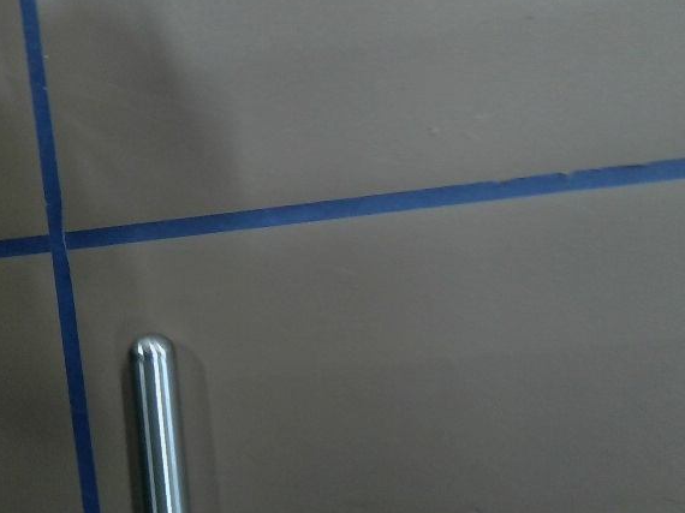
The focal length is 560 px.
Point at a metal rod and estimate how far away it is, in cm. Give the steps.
Pixel: (152, 353)
Endpoints: (141, 441), (180, 437)
Span in pixels = √((180 - 141)² + (441 - 437)²) = 39 px
Real span ≈ 2.0 cm
Depth = focal length · real span / span in pixels = 560 · 2.0 / 39 = 28.7 cm
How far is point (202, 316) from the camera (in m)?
0.296
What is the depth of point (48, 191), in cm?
30.5
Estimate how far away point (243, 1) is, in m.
0.287
